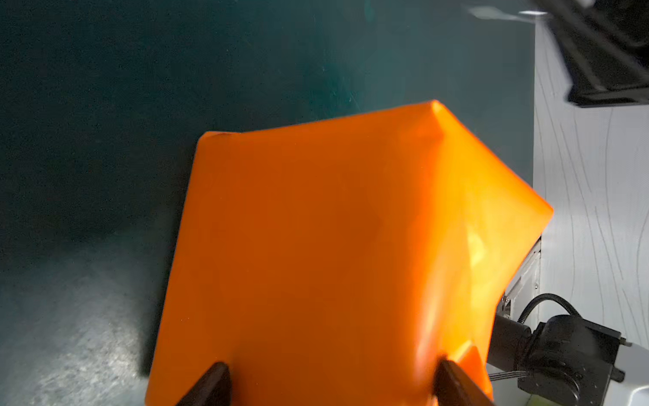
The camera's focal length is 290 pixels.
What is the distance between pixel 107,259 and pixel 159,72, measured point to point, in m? around 0.088 m
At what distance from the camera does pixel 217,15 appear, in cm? around 16.2 cm
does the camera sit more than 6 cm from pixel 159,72 yes
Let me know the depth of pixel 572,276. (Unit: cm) around 54.9 cm
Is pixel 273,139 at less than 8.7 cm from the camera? no
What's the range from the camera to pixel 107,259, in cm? around 13.9 cm
